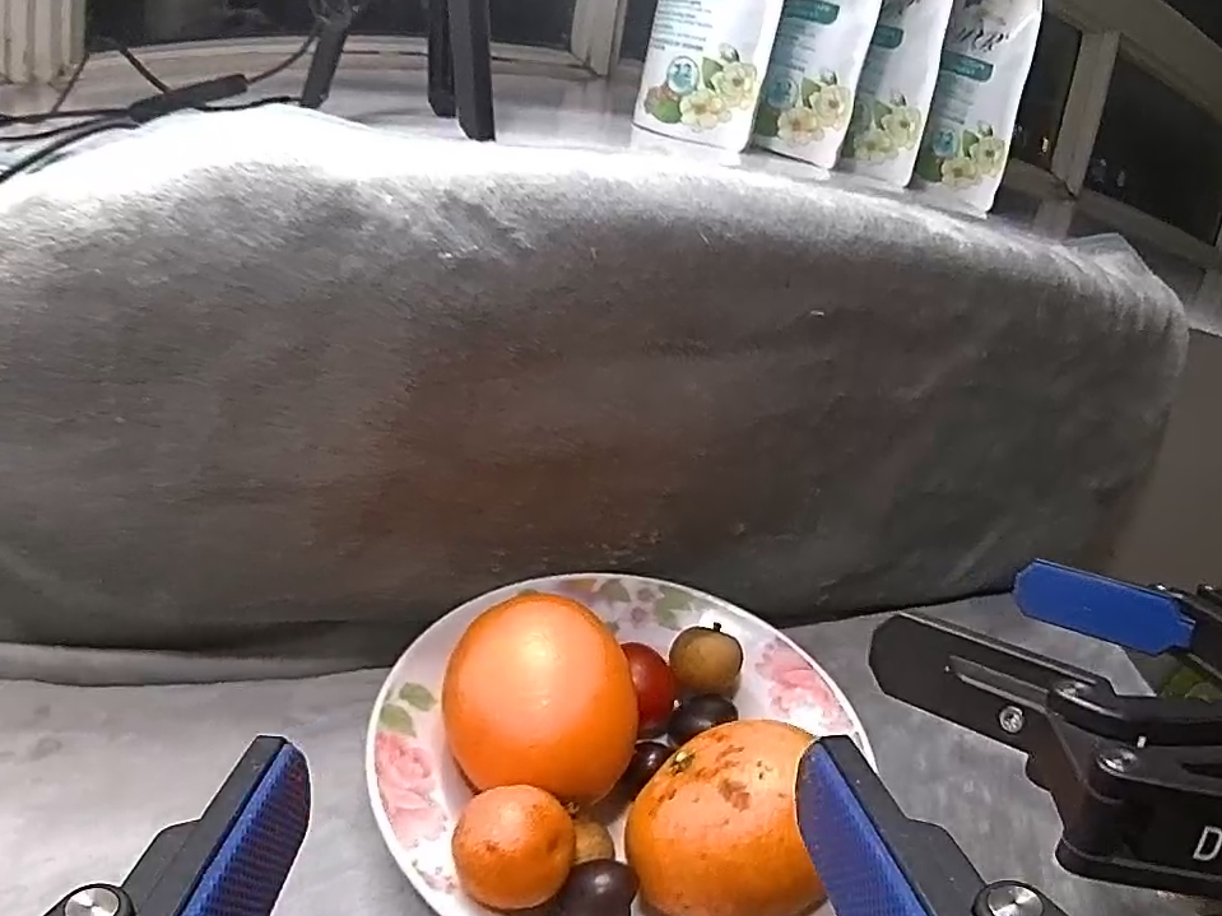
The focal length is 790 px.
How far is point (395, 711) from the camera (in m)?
0.265
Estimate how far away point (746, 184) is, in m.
0.256
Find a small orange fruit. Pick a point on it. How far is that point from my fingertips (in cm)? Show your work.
Where the fingertips would meet: at (552, 743), depth ≈ 13.1 cm
Small orange fruit: at (515, 838), depth ≈ 20.7 cm
Ahead = object depth - fingertip depth = 20.7 - 13.1 = 7.6 cm
Right of the fingertips ≈ -1.0 cm
Down from the fingertips ≈ 4.9 cm
Total distance = √(ahead² + right² + down²) = √(7.6² + (-1.0)² + 4.9²) = 9.1 cm
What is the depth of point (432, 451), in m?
0.259
